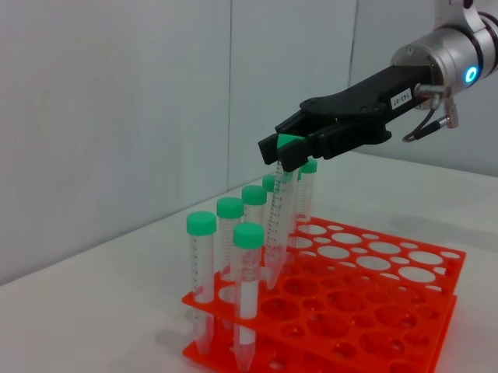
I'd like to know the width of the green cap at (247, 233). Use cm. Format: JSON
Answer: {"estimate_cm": 2.0}
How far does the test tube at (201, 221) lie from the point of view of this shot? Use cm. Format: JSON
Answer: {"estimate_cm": 32.7}
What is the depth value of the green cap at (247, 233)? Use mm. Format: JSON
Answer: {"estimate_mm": 313}
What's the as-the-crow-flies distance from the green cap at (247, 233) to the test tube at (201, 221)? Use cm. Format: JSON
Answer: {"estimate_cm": 3.6}
